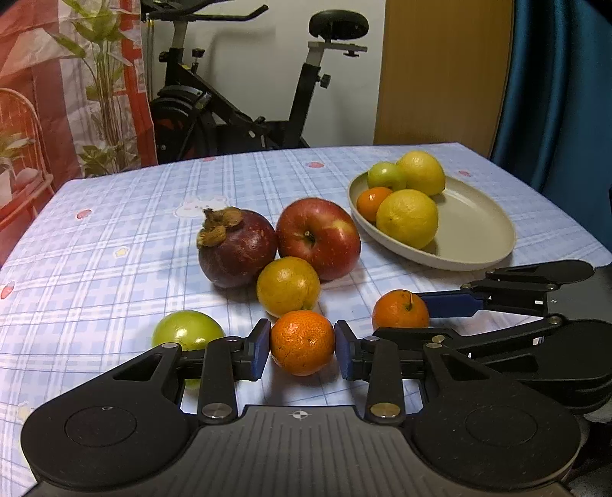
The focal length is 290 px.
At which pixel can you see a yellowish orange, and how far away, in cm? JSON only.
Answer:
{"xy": [287, 286], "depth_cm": 18.4}

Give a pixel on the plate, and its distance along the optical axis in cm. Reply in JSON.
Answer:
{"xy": [478, 245], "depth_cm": 27.1}

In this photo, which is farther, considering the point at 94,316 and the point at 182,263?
the point at 182,263

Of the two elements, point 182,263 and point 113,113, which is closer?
point 182,263

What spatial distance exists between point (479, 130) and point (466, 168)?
0.21m

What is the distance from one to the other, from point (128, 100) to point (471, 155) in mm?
1103

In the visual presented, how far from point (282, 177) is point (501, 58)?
1.965ft

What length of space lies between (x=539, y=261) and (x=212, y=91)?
3.793 ft

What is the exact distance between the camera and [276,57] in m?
1.04

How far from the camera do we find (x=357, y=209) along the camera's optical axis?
11.01 inches

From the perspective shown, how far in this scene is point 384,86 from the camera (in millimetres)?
560

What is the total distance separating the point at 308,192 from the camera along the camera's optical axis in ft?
1.18

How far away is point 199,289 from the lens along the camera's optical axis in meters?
0.23

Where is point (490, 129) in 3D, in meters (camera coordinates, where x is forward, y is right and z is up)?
(0.539, 0.464, 0.325)

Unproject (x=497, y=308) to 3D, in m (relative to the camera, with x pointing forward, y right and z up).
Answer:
(0.156, 0.128, -0.031)

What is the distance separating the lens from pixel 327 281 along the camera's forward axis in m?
0.24

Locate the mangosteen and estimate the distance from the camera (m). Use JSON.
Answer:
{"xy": [237, 248], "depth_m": 0.194}

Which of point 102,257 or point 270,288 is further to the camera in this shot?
point 102,257

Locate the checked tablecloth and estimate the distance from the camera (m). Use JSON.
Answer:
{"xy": [114, 260], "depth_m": 0.252}

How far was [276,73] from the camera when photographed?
1089 millimetres

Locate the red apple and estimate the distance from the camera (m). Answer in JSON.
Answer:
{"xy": [319, 237], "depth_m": 0.206}

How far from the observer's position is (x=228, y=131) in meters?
1.04

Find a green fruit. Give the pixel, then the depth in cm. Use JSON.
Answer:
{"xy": [187, 330], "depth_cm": 14.9}
